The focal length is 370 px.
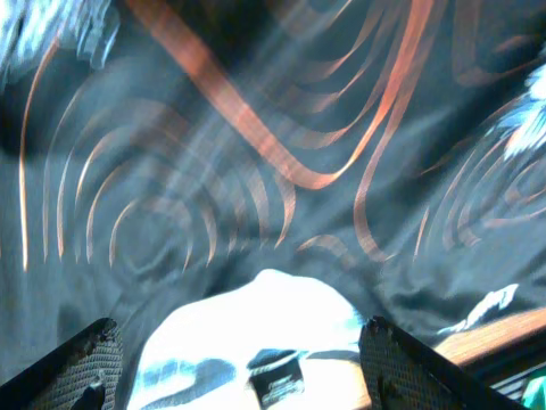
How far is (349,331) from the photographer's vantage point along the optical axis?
8.78 inches

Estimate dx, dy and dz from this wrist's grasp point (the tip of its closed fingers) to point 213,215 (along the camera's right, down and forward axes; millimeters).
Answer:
(-15, -30, 52)

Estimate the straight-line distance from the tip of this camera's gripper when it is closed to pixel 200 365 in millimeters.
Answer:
118

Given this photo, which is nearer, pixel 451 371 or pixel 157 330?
pixel 451 371

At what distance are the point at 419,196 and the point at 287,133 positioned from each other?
78mm

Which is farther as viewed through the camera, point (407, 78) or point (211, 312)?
point (211, 312)

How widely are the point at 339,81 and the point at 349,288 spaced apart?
11.2 cm

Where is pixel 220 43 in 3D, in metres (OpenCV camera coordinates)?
(-0.017, -0.050, 0.114)

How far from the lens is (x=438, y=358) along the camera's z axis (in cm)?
7.2

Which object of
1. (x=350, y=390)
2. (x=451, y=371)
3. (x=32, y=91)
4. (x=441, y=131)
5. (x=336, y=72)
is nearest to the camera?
(x=451, y=371)

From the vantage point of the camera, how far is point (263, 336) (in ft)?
0.656

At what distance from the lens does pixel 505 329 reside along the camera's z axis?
0.939 feet

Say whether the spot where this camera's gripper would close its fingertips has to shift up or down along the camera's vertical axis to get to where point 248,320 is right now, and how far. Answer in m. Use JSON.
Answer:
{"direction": "down", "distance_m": 0.025}

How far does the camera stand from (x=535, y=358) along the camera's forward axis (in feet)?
0.973

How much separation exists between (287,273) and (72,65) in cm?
12.5

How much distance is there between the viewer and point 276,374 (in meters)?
0.224

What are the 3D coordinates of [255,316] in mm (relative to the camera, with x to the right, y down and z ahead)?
(-9, 57, 188)

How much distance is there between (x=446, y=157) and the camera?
0.171 metres

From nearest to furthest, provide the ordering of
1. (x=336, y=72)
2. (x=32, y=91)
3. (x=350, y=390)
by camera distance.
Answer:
(x=32, y=91) < (x=336, y=72) < (x=350, y=390)

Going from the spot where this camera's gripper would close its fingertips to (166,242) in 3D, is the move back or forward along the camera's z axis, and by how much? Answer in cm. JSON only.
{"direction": "forward", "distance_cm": 5.2}

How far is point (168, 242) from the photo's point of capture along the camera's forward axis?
14.7cm

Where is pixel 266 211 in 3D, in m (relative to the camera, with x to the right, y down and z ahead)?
(-0.003, 0.003, 0.155)

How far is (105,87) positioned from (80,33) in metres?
0.016

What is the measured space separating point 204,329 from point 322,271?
0.066 m

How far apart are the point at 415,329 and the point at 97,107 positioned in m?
0.228

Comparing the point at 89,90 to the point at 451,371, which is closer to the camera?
the point at 451,371

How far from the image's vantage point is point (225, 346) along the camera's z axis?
194mm
